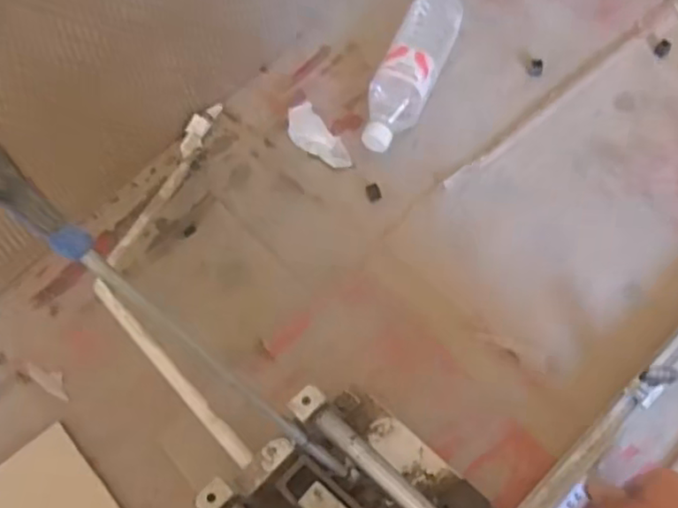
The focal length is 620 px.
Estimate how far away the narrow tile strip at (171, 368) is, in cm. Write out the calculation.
Edge pixels: (93, 280), (249, 465)
True size ≈ 23.2 cm
Apparent size = sqrt((249 - 93)^2 + (465 - 280)^2) = 242 px
Depth = focal length * true size / apparent size = 620 * 23.2 / 242 = 59.4 cm
